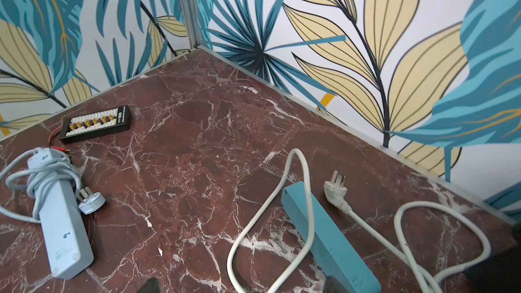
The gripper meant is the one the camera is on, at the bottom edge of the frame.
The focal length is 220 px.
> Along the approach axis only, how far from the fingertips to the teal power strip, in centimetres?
I'd say 13.0 centimeters.
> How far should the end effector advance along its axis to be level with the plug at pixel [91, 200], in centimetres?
I'd say 23.7 centimeters.
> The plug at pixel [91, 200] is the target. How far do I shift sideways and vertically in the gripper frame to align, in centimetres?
Go 24.7 centimeters to the left and 13.1 centimeters down.
